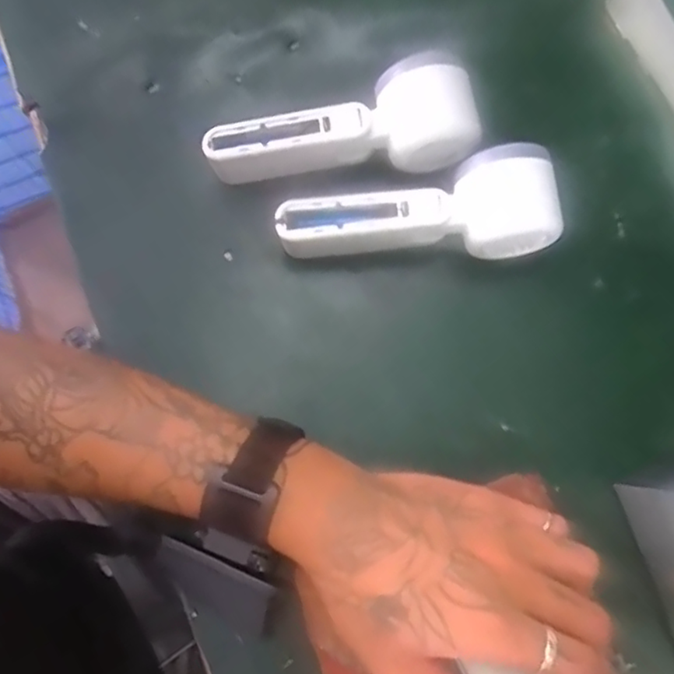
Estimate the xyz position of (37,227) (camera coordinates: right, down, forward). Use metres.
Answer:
(-0.511, -0.187, 1.036)

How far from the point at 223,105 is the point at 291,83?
55 millimetres

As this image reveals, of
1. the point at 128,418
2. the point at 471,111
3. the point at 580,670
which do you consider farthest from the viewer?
the point at 471,111

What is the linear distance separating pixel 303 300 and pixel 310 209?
66 millimetres

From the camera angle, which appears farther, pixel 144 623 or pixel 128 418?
pixel 144 623

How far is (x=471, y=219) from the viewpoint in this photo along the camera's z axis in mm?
355

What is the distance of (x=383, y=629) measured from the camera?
0.266 meters

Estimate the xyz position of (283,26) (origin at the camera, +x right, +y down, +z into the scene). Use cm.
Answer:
(-3.6, -20.7, 40.5)

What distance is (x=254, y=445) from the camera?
30.0cm

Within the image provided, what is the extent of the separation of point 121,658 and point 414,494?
1.000 feet

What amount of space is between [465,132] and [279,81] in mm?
145

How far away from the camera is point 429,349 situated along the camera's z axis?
1.265 feet

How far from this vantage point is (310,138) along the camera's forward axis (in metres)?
0.360

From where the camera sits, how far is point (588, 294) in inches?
15.34

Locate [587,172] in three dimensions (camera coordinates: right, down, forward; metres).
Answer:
(0.164, -0.108, 0.398)

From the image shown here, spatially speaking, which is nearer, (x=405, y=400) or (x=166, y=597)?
(x=405, y=400)

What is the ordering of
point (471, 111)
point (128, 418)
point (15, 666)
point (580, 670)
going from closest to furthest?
point (580, 670) → point (128, 418) → point (471, 111) → point (15, 666)

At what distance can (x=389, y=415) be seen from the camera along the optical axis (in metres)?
0.385

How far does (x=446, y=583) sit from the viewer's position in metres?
0.263

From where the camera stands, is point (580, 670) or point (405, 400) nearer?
point (580, 670)

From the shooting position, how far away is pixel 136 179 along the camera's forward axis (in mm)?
422

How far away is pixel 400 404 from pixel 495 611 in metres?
0.149

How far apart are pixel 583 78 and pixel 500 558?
1.051 ft
